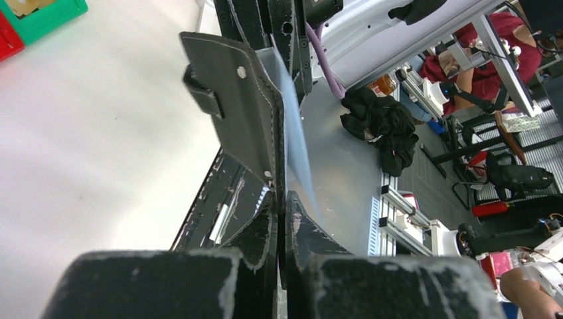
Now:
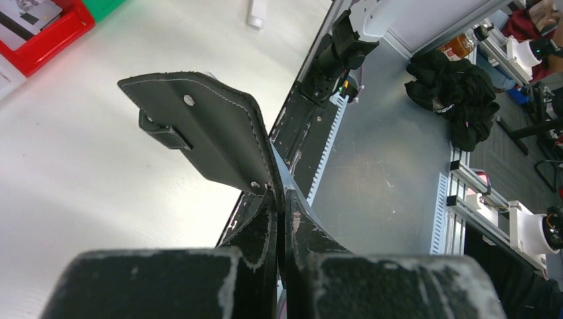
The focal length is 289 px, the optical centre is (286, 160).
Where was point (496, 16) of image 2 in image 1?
[414, 61]
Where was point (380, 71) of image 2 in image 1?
[318, 104]
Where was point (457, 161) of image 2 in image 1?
[387, 186]
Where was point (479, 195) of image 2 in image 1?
[406, 215]
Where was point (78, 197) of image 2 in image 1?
out of view
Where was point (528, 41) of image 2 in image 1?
[438, 83]
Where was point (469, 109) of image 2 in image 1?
[394, 140]
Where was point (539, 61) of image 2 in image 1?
[447, 99]
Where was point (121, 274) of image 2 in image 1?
on the gripper
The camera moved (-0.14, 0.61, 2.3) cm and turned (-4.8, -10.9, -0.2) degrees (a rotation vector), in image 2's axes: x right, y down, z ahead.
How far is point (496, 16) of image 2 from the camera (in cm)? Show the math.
In image 1: (414, 61)
Lens distortion: small
Corrected for the turn = (414, 61) rotated by (4.8, 10.9, 0.2) degrees = (494, 20)
Disparity in y = 20 - 16 = 4 px, too small to triangulate
Estimated depth ≈ 138.6 cm
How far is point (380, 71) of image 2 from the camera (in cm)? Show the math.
In image 1: (318, 104)
Lens distortion: small
Corrected for the turn = (318, 104) rotated by (4.8, 10.9, 0.2) degrees = (377, 76)
Disparity in y = 76 - 71 = 5 px, too small to triangulate
Estimated depth ≈ 76.1 cm
